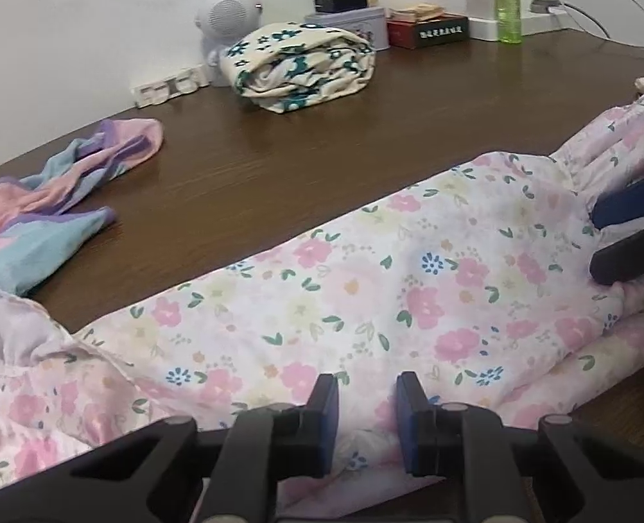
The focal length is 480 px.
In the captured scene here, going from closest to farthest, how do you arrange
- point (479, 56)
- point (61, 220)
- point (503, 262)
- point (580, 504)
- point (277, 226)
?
point (580, 504)
point (503, 262)
point (277, 226)
point (61, 220)
point (479, 56)

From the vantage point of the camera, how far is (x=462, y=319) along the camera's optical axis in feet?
0.591

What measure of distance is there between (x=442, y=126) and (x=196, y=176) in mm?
200

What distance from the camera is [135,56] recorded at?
58.6 centimetres

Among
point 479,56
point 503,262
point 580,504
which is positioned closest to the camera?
point 580,504

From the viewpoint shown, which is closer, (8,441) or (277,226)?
(8,441)

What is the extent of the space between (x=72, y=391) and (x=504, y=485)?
0.509ft

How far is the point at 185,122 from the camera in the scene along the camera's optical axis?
490mm

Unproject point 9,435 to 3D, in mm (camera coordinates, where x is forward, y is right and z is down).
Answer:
(151, -126, 67)

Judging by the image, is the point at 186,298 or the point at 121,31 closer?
the point at 186,298

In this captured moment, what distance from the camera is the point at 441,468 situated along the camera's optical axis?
93 millimetres

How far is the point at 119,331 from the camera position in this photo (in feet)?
0.606

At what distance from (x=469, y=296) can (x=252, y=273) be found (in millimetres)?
91

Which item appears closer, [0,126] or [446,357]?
[446,357]

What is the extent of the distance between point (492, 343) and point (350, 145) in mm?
228

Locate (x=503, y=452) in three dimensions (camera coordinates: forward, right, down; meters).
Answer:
(0.078, 0.033, 0.035)

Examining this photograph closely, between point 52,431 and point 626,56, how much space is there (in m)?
0.717

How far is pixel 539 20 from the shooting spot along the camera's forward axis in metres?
0.623

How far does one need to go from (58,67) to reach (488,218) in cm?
61.7

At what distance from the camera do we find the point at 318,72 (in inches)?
18.01

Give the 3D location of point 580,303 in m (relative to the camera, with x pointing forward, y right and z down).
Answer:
(0.175, 0.106, 0.017)

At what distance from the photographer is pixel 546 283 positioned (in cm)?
19.1

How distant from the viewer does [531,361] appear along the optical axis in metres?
0.151
